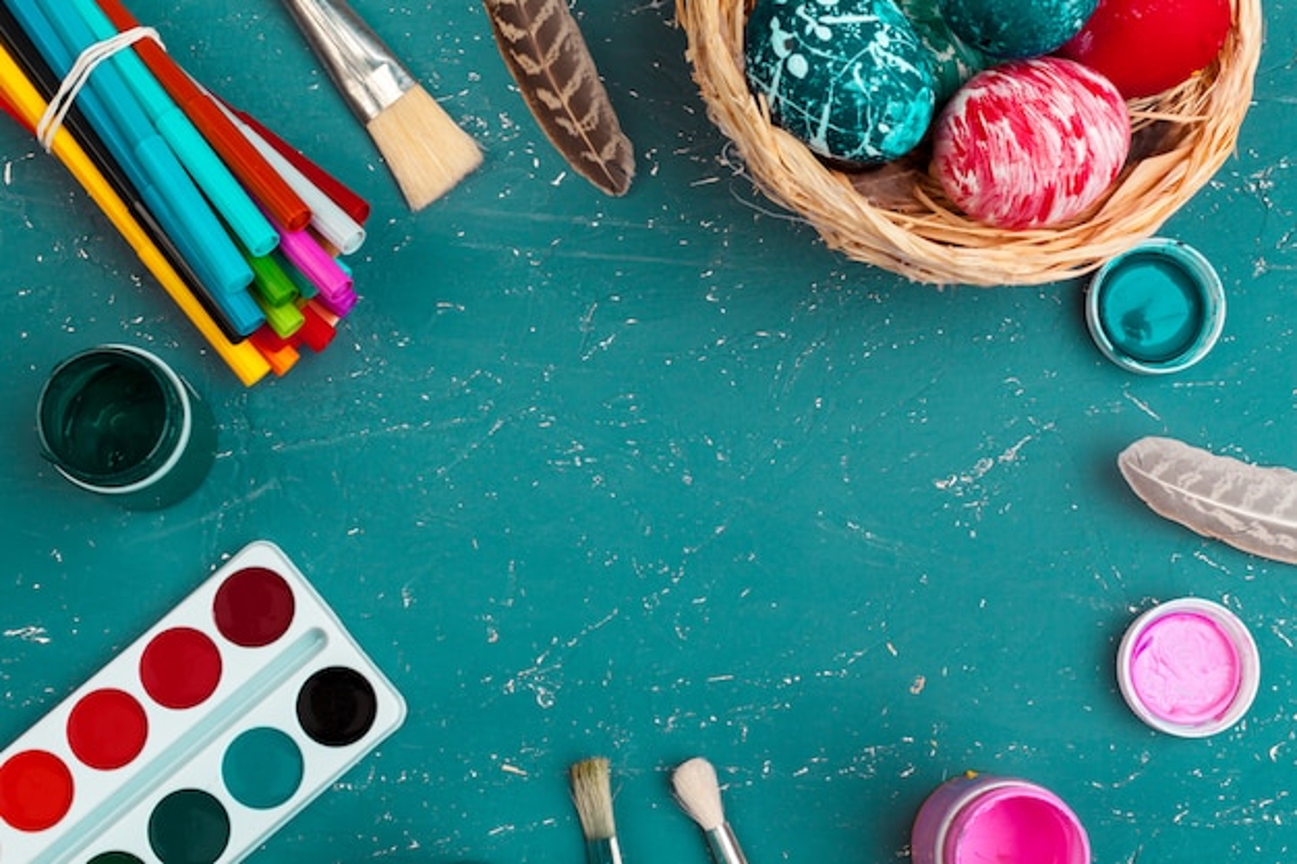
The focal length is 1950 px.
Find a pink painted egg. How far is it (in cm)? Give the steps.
Position in the image: (1030, 144)
Edges: (935, 173), (1128, 114)
Apparent span = √((1128 - 935)² + (173 - 114)²) = 202 px
True span ≈ 5.0 cm
Distance from the camera = focal length × true span / apparent span = 1950 × 5.0 / 202 = 48.3 cm
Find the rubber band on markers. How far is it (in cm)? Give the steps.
Position in the image: (83, 77)
Edges: (36, 137), (133, 27)
Apparent span = √((133 - 36)² + (137 - 27)²) = 147 px
True span ≈ 3.8 cm
Distance from the camera = focal length × true span / apparent span = 1950 × 3.8 / 147 = 50.4 cm
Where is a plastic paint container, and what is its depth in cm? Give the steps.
Position in the image: (125, 427)
Edges: (46, 382), (206, 473)
Apparent span = √((206 - 46)² + (473 - 382)²) = 184 px
True span ≈ 4.9 cm
Distance from the camera = focal length × true span / apparent span = 1950 × 4.9 / 184 = 51.9 cm
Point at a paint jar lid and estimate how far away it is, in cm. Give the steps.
Position in the image: (1157, 307)
Edges: (1090, 334), (1219, 278)
Apparent span = √((1219 - 1090)² + (334 - 278)²) = 141 px
True span ≈ 4.0 cm
Distance from the camera = focal length × true span / apparent span = 1950 × 4.0 / 141 = 55.3 cm
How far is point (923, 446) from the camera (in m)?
0.553
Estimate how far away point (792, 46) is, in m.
0.477
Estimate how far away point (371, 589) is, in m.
0.545
